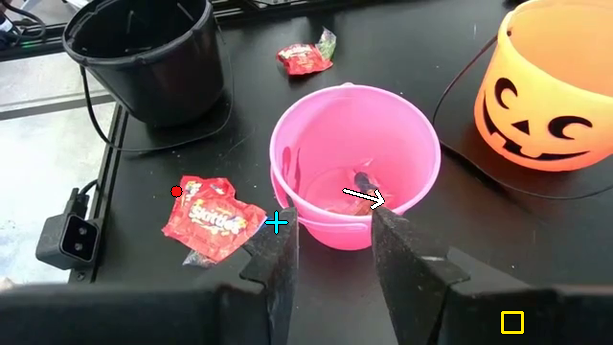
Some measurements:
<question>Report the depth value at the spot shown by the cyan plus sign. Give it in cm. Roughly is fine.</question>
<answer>around 9 centimetres</answer>
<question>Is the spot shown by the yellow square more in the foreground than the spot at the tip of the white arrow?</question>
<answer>yes</answer>
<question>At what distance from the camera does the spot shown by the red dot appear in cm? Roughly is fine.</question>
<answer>around 39 centimetres</answer>
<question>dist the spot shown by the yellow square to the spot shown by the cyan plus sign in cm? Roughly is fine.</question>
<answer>around 6 centimetres</answer>
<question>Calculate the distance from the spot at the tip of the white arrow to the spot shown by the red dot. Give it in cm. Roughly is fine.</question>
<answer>around 25 centimetres</answer>
